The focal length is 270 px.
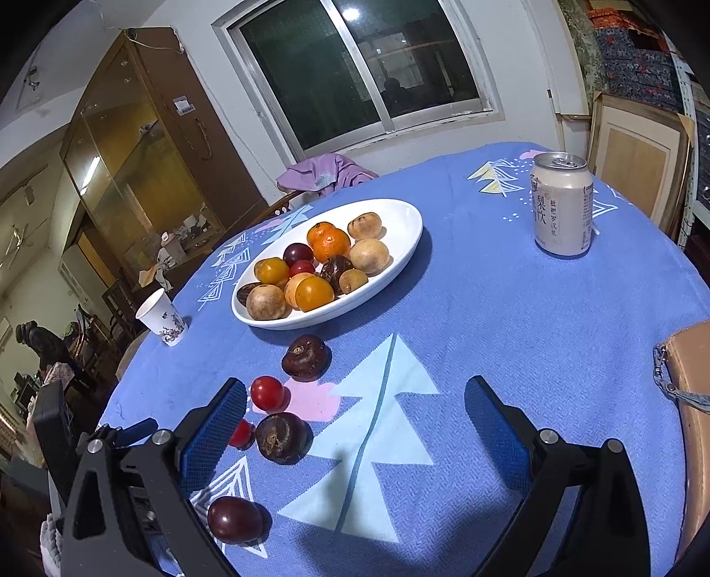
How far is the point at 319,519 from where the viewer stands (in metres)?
0.13

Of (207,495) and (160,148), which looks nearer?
(207,495)

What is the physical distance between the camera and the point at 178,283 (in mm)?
1265

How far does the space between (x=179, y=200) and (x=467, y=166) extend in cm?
135.4

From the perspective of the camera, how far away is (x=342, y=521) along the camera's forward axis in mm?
129

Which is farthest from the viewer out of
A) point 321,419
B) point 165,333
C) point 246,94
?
point 246,94

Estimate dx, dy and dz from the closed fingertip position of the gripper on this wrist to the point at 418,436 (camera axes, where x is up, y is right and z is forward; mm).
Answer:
(-49, 38, 27)

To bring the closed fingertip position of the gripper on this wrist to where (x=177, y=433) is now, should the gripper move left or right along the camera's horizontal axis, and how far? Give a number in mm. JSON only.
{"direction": "left", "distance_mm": 60}

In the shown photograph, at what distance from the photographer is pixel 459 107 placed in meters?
1.05

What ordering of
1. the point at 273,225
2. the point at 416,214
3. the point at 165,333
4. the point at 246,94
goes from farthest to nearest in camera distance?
the point at 246,94
the point at 273,225
the point at 165,333
the point at 416,214

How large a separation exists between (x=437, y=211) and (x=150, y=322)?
1.576ft

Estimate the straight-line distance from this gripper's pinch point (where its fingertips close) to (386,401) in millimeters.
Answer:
69

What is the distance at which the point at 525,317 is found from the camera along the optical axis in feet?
0.61

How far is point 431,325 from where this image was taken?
22.2 centimetres

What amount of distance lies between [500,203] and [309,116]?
139.2 cm

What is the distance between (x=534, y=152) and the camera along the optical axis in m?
0.37

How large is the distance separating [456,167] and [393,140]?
92.2 centimetres

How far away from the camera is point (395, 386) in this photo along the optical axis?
0.19 m

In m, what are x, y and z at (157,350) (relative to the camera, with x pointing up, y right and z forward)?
(-0.089, -0.371, 0.404)

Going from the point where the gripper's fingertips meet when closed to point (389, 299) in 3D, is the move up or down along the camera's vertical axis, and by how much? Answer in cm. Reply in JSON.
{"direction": "up", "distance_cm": 4.0}

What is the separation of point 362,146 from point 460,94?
1.979ft

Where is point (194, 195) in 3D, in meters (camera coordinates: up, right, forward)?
(0.523, -0.788, 1.084)

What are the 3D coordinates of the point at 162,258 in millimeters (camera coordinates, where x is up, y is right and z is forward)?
(247, -1085, 1229)

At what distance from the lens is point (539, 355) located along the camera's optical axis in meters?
0.16

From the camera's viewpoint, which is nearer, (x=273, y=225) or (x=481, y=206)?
(x=481, y=206)

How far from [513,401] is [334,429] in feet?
0.41

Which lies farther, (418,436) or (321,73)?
(321,73)
